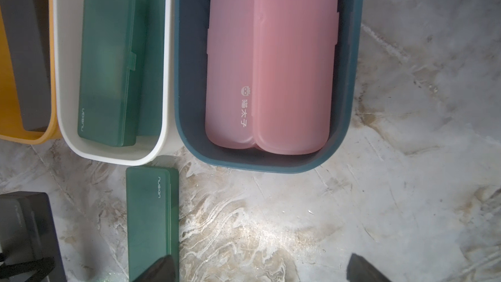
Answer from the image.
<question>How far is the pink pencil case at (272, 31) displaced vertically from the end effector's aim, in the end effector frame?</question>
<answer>up: 107 mm</answer>
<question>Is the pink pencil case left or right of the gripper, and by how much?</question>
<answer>right: 8 mm</answer>
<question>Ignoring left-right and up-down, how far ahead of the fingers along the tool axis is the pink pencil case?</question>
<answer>approximately 135 mm</answer>
